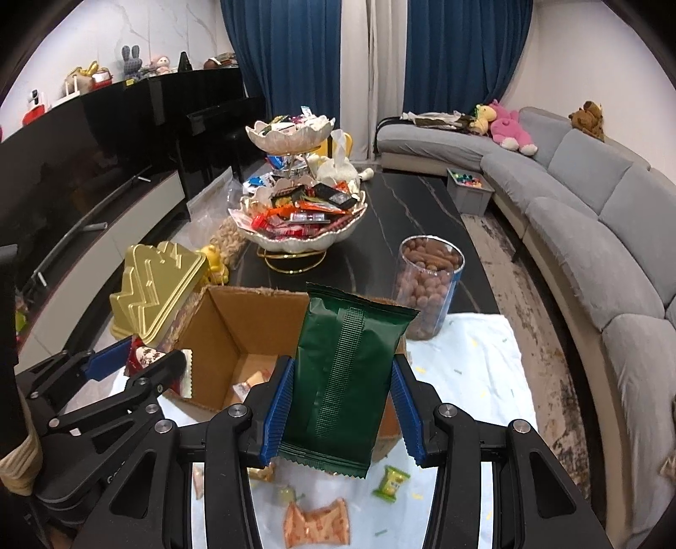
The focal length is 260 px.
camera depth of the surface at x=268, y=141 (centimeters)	44
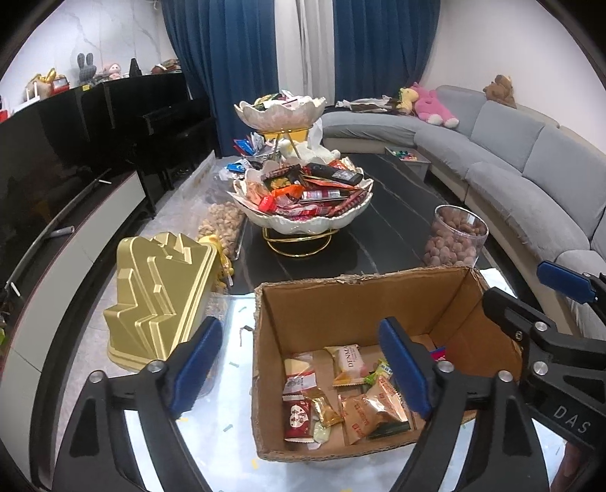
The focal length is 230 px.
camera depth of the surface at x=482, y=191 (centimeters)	86
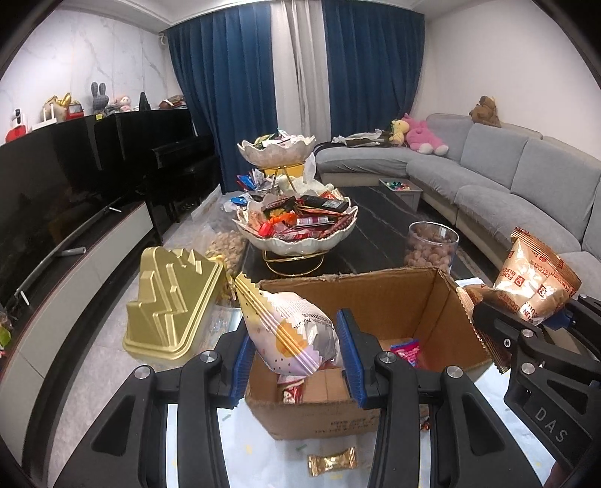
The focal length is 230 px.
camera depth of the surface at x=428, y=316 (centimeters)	28
